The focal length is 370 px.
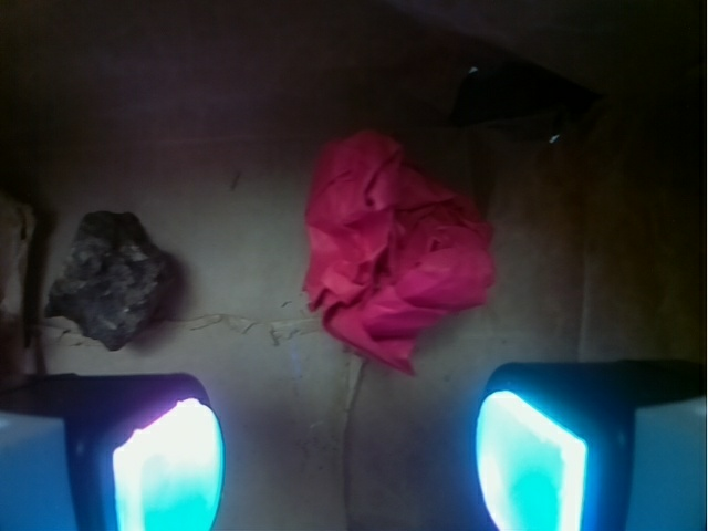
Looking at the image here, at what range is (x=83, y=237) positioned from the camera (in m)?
0.095

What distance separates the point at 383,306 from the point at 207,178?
0.271 ft

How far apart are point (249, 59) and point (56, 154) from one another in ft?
0.238

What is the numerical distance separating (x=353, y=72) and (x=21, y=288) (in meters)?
0.129

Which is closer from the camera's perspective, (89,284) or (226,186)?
(89,284)

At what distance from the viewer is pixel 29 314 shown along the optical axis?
113mm

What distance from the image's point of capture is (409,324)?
0.264ft

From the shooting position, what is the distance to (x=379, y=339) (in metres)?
0.082

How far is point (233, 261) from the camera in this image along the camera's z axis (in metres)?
0.127

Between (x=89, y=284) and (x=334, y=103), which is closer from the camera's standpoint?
(x=89, y=284)

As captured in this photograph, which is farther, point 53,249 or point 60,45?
point 53,249

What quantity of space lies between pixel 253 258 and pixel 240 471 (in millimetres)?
75

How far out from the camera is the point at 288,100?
0.124m

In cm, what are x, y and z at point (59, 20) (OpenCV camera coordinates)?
(-7.2, -6.5, 8.5)

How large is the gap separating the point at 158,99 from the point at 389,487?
158 millimetres

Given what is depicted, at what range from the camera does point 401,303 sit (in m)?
0.077

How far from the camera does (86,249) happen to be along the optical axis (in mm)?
92

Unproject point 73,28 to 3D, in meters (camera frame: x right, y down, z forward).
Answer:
(-0.070, -0.065, 0.088)

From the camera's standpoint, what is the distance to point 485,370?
0.139m

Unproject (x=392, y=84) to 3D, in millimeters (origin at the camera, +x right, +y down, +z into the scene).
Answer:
(19, -64, 124)

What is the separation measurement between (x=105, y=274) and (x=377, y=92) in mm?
103
